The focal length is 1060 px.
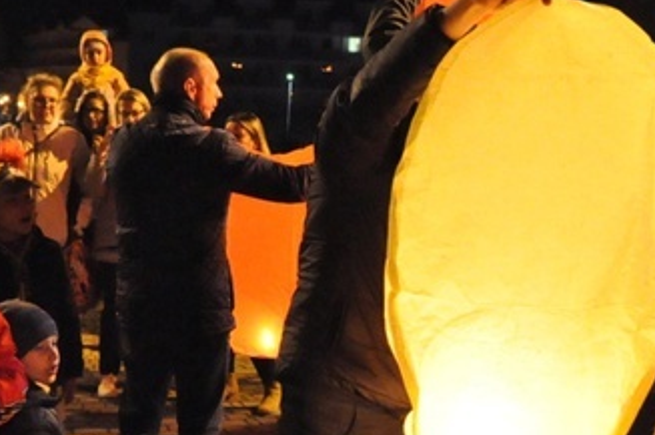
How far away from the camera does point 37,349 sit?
13.0ft

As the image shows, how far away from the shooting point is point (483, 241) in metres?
2.28

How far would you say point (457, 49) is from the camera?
2455 mm

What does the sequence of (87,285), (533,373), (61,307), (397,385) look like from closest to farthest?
1. (533,373)
2. (397,385)
3. (61,307)
4. (87,285)

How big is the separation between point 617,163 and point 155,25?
3213 inches

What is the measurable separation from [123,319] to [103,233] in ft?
10.1

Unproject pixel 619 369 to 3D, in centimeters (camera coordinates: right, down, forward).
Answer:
(63, 33, 226)

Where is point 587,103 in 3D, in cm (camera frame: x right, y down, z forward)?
(56, -24, 231)

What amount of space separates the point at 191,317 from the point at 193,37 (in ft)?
252

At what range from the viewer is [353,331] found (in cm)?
317

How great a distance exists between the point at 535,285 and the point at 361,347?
101 centimetres

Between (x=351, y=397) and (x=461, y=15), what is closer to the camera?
(x=461, y=15)

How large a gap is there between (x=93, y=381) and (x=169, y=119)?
14.5 feet

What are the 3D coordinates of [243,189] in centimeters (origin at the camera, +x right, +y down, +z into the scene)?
(-39, -12, 491)

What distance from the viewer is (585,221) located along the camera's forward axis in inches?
88.5

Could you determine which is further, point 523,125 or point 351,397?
point 351,397

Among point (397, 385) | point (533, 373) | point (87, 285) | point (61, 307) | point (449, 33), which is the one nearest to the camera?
point (533, 373)

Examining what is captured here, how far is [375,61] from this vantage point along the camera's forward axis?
113 inches

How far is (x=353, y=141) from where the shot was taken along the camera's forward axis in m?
3.06

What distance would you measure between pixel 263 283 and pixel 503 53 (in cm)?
380

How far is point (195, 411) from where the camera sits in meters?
5.17

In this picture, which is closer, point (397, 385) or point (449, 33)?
point (449, 33)

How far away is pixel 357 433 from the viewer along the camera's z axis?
3178mm
